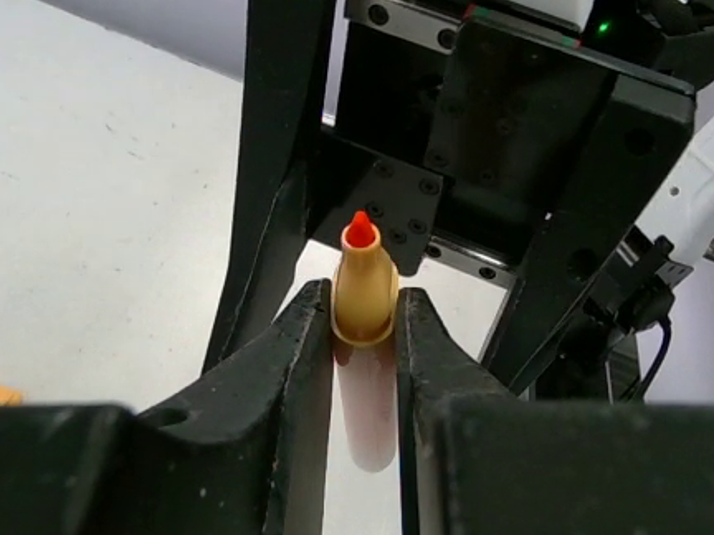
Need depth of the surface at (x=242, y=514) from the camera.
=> 0.074 m
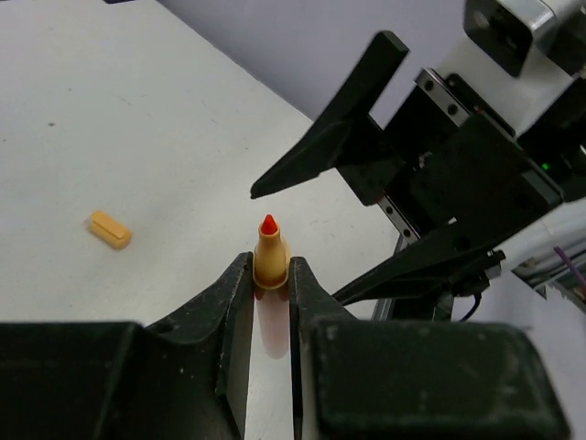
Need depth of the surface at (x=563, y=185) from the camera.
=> 0.258 m
